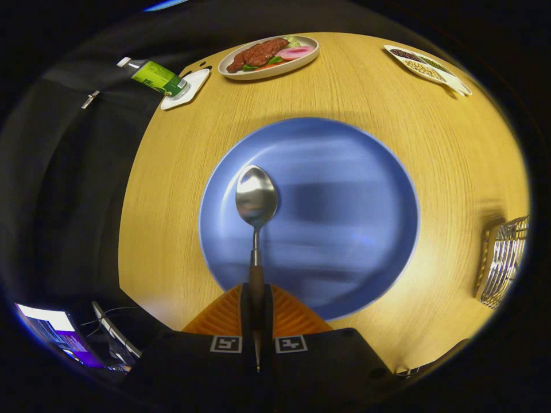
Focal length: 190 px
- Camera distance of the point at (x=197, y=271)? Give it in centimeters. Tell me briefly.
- Maybe 20.9 centimetres.
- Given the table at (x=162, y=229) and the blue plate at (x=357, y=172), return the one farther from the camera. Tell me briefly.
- Looks like the table.
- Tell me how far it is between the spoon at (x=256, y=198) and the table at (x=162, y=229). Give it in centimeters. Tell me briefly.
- Roughly 17.4 centimetres in a straight line.
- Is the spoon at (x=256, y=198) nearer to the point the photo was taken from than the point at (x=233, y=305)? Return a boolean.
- False
